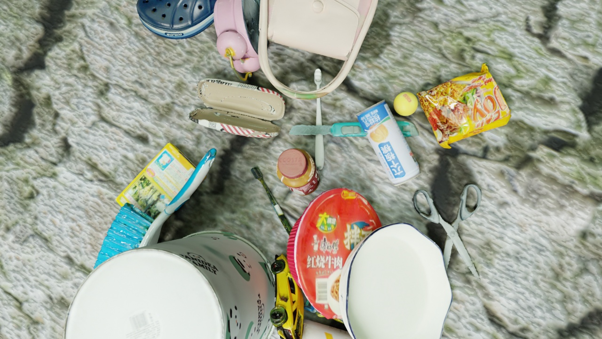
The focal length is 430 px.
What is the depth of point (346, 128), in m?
0.73
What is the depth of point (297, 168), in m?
0.64
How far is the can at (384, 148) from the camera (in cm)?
70.7
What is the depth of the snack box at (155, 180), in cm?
76.0
